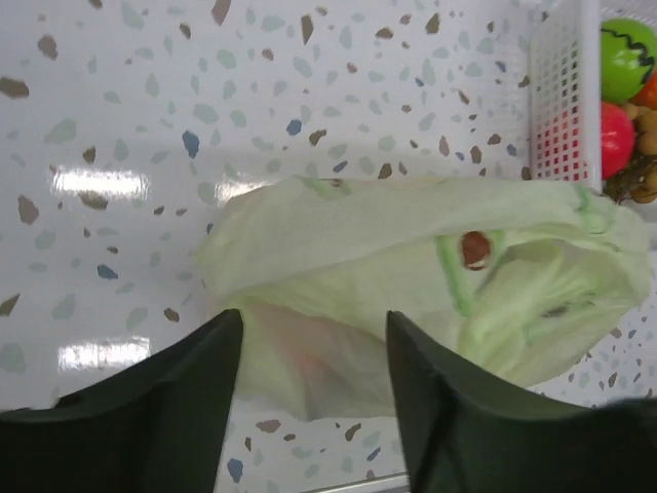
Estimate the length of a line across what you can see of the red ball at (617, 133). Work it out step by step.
Real size ≈ 6.2 cm
Endpoints: (617, 107), (617, 172)
Size in pixels = 172 − 107 = 65 px
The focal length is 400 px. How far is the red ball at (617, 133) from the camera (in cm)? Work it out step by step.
Distance from the camera = focal length × real size / size in pixels = 400 × 6.2 / 65 = 38.2 cm
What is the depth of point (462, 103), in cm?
41.4
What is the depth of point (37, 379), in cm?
28.6
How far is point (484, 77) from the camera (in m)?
0.424
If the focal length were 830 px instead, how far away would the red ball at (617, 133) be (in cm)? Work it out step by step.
Distance from the camera = focal length × real size / size in pixels = 830 × 6.2 / 65 = 79.2 cm
